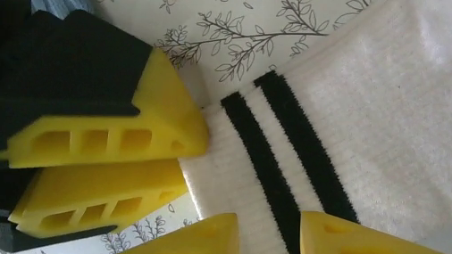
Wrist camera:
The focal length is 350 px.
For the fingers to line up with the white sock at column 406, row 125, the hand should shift 4.6 centimetres right.
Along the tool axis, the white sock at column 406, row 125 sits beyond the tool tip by 3.0 centimetres.
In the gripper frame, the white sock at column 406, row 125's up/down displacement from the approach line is 1.5 centimetres up.
